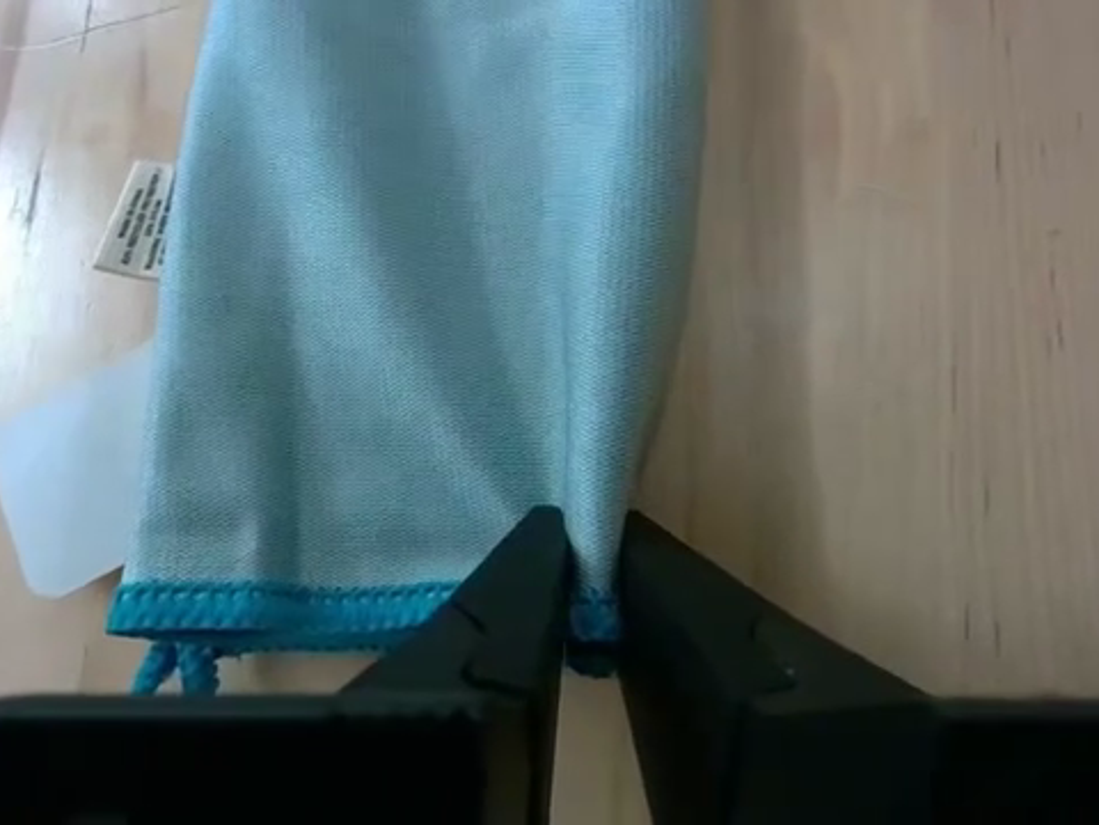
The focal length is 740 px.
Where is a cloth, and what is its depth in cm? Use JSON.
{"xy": [429, 237], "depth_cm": 11.0}
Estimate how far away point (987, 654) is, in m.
0.082
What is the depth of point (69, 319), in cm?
11.7
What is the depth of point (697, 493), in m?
0.094
